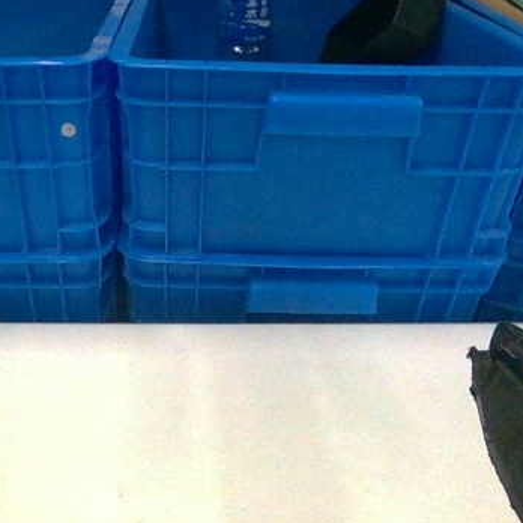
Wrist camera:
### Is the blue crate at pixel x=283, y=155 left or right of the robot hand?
That's right.

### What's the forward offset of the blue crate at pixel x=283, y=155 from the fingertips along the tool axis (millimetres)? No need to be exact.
Around 321 mm to go.

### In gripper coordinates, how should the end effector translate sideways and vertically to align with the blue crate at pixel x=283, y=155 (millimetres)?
Move the gripper 69 mm to the right and 112 mm down.

